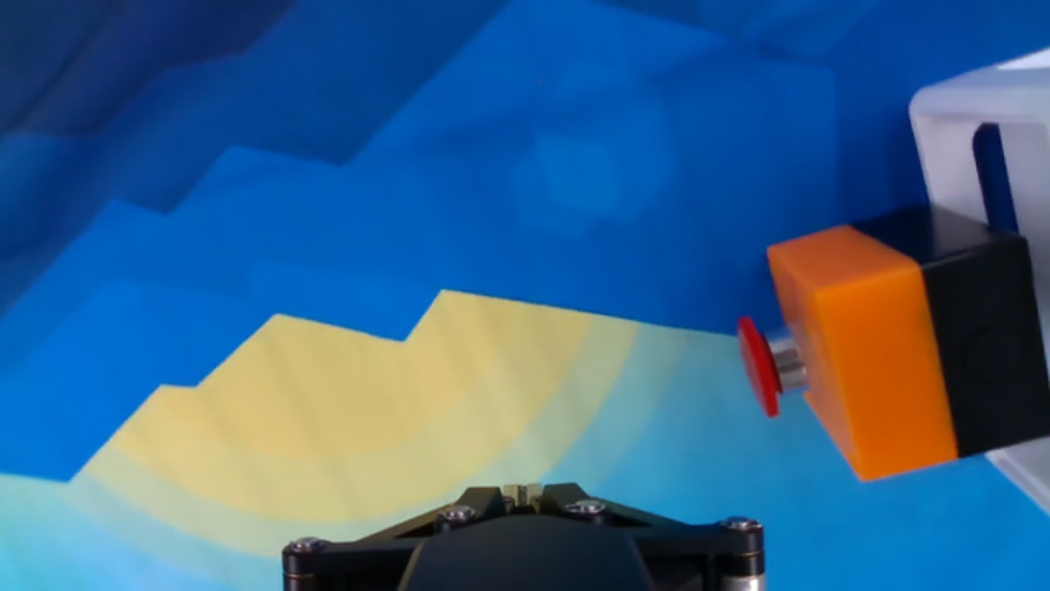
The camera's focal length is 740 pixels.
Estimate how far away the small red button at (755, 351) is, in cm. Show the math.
Physical size ~ 4.0 cm
Edges: (744, 317), (776, 414)
Apparent size = sqrt((776 - 744)**2 + (414 - 317)**2) = 102 px
Depth = focal length * physical size / apparent size = 740 * 4.0 / 102 = 29.0 cm
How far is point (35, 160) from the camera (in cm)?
33.6
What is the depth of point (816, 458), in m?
0.342
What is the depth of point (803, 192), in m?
0.310
